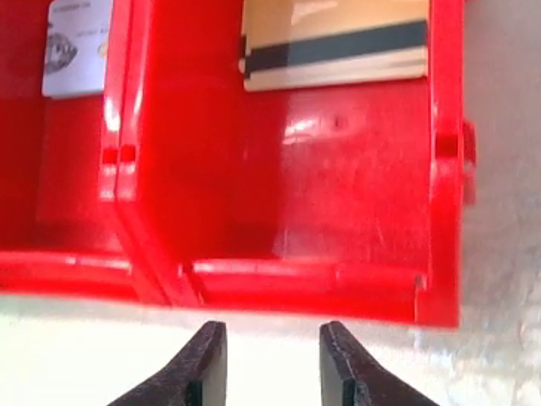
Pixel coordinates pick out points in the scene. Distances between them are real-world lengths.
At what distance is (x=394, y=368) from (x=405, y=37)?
14.2cm

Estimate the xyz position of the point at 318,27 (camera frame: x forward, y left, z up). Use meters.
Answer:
(0.277, -0.022, 0.079)

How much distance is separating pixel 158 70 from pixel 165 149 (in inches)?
1.15

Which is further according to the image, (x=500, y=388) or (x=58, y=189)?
(x=58, y=189)

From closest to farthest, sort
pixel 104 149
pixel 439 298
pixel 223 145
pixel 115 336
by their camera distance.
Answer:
pixel 439 298
pixel 104 149
pixel 223 145
pixel 115 336

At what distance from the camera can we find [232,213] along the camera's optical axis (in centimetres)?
28.3

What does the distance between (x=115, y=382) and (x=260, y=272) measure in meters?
0.123

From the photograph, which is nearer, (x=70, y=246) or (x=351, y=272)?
(x=351, y=272)

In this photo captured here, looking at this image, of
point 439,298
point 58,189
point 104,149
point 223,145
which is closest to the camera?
point 439,298

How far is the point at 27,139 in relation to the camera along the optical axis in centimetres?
32.2

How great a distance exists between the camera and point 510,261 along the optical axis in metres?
0.235

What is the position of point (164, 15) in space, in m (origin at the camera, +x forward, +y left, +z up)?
(0.232, 0.040, 0.071)

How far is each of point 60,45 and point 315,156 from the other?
0.529 ft

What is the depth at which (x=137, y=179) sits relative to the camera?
0.215 meters

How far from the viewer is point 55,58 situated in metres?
0.331

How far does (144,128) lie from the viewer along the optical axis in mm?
219

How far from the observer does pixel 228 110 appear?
27.8 centimetres

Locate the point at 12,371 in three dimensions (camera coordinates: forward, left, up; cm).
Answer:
(32.1, 14.6, -9.5)

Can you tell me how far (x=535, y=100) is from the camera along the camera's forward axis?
0.243 meters

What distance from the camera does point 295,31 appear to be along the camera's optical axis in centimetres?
28.1

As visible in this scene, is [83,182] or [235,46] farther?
[83,182]

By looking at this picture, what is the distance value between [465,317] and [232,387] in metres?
0.112

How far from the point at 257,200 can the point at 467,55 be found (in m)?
0.112
